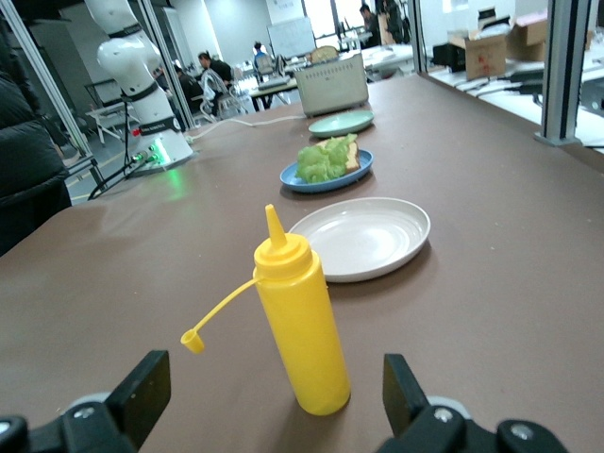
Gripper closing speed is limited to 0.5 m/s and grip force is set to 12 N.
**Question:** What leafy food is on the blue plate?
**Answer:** lettuce

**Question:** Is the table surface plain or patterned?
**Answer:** plain brown

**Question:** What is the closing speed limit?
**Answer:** 0.5 m/s

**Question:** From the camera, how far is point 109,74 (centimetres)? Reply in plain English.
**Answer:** The camera is separated from point 109,74 by 107.0 centimeters.

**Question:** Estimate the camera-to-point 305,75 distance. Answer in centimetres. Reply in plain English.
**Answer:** From the lens, point 305,75 is about 129.6 centimeters away.

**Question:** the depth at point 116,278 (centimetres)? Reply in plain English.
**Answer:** Measured from the camera, point 116,278 is 59.2 centimeters away.

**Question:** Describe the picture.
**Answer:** A yellow squeeze bottle stands on a brown table in front of a white plate, a blue plate with lettuce and bread, a green plate and a toaster, with a white robot arm and people in the background.

